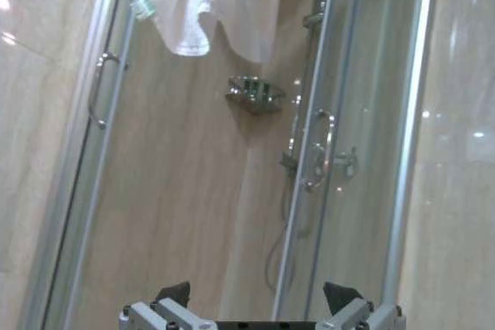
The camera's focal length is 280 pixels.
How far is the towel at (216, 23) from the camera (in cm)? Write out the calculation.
Physical size ≈ 25.7 cm
Edge pixels: (155, 23), (276, 23)
Size in the image = 276 − 155 = 121 px
Distance from the camera = focal length × physical size / size in the image = 280 × 25.7 / 121 = 59.5 cm
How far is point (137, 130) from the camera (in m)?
1.235
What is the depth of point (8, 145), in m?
0.968
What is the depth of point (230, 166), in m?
1.525
